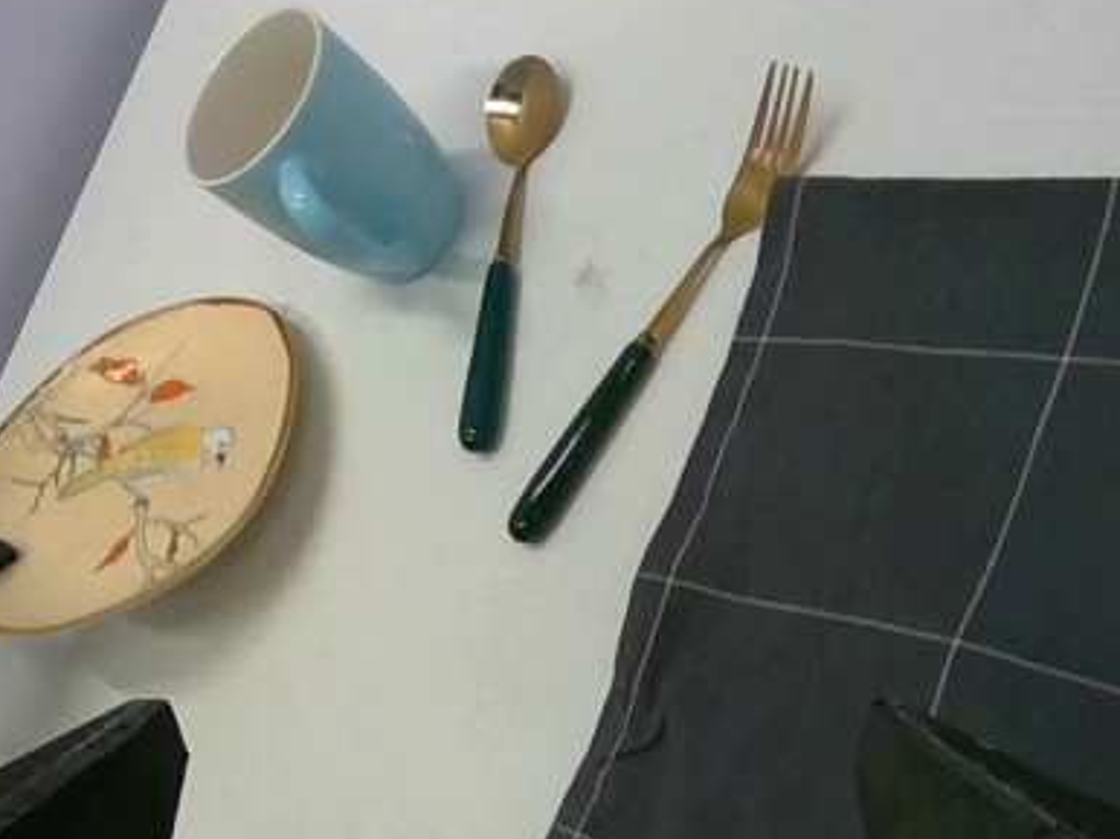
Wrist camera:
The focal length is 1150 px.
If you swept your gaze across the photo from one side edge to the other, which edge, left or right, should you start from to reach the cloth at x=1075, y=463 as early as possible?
Right.

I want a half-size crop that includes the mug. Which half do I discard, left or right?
Right.

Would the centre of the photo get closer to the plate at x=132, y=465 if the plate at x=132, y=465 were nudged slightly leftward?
No.

